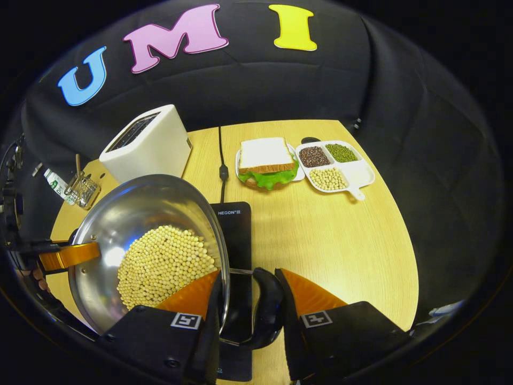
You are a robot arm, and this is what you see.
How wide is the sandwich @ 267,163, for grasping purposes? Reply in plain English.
The sandwich @ 267,163 is approximately 10.6 cm in width.
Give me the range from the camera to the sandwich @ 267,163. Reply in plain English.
The z-distance from the camera to the sandwich @ 267,163 is 29.7 cm.
